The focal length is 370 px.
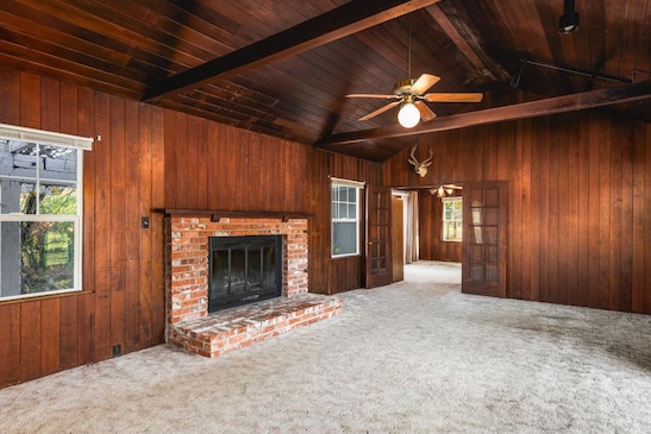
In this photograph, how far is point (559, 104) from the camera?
13.7 ft

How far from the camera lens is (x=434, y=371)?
10.9 feet

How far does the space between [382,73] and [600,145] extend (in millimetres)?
3784

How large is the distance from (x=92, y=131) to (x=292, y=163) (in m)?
2.82

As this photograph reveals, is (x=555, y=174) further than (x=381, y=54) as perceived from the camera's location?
Yes

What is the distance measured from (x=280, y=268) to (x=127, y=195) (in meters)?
2.32

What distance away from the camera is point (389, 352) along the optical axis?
3.81 meters

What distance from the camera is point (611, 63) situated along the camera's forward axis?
13.0 ft

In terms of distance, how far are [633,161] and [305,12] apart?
5.39m

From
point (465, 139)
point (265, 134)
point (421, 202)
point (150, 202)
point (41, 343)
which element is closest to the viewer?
point (41, 343)

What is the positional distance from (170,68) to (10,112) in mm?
1334

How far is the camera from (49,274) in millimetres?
3537

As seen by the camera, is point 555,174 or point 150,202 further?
point 555,174

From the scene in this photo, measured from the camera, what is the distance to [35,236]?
3.47 m

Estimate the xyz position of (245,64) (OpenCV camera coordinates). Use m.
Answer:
(-0.64, -1.23, 3.03)

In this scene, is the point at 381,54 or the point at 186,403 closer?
the point at 186,403

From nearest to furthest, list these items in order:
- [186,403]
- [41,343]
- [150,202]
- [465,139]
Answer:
[186,403] < [41,343] < [150,202] < [465,139]

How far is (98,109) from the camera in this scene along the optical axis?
3753 mm

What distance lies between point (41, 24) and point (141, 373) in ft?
9.50

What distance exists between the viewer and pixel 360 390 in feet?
9.78

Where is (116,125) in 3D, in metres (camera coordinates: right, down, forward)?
(-2.11, -0.93, 3.88)

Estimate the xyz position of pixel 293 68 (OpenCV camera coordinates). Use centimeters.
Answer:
(-35, -167, 420)

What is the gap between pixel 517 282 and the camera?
21.1 feet
